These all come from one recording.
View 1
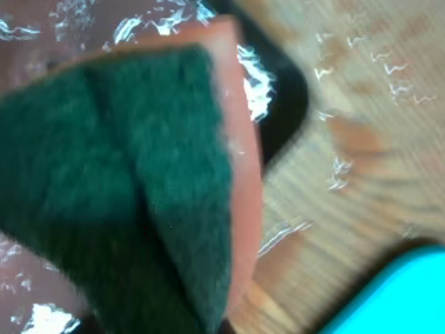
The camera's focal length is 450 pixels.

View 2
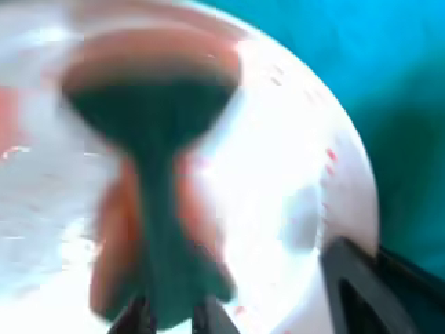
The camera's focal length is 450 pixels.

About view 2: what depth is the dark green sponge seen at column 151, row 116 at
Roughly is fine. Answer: 143 mm
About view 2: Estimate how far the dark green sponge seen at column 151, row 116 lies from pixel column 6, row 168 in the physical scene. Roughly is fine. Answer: 51 mm
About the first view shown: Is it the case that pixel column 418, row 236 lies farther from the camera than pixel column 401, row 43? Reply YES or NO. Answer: YES
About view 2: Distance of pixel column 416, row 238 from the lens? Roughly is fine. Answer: 190 mm
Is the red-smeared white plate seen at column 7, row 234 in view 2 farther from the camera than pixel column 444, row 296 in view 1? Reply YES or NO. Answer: NO
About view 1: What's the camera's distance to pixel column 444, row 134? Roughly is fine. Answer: 305 mm
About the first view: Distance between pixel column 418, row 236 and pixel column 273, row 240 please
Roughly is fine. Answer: 108 mm
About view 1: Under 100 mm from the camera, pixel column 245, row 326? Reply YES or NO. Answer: NO
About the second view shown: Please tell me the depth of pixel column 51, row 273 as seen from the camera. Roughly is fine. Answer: 160 mm
